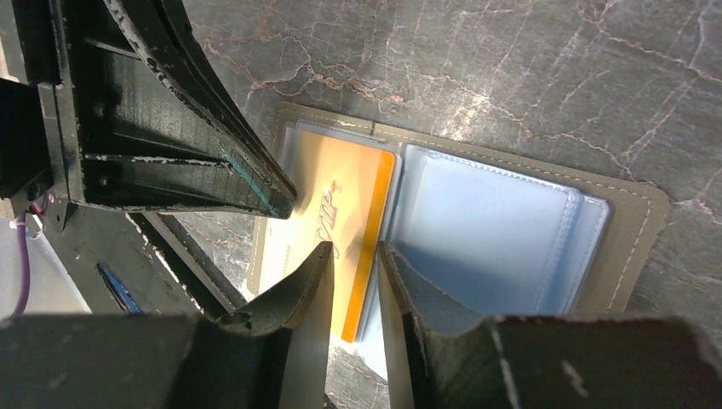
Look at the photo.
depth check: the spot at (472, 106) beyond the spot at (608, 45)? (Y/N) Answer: Y.
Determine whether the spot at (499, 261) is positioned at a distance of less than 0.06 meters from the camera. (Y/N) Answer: N.
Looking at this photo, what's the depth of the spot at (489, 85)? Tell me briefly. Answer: About 0.130 meters from the camera.
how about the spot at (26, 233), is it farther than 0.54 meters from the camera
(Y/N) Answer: N.
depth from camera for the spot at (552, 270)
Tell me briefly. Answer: About 0.121 meters from the camera.
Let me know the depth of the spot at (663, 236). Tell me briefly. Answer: That's 0.108 meters.
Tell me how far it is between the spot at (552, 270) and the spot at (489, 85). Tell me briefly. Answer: It's about 0.067 meters.
